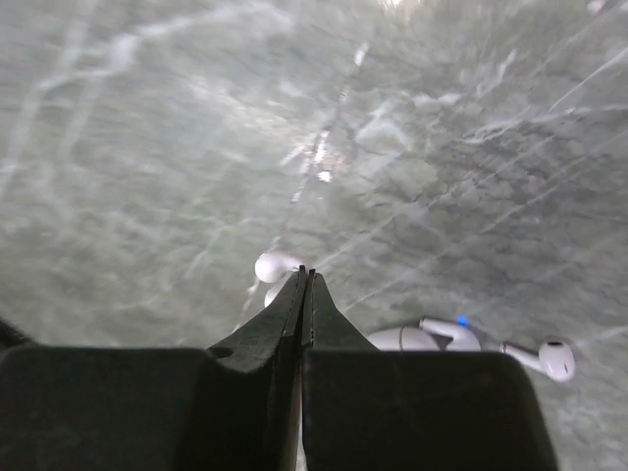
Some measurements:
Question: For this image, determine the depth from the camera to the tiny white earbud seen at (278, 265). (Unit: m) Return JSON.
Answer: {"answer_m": 0.152}

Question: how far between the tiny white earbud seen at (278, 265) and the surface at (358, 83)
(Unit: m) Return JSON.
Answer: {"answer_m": 0.086}

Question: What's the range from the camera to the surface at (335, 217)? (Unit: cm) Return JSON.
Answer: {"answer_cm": 19.6}

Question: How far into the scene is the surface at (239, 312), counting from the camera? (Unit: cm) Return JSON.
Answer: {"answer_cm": 24.0}

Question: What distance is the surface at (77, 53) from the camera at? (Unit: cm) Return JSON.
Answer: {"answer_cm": 20.4}

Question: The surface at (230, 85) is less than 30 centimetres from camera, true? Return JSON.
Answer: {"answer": true}

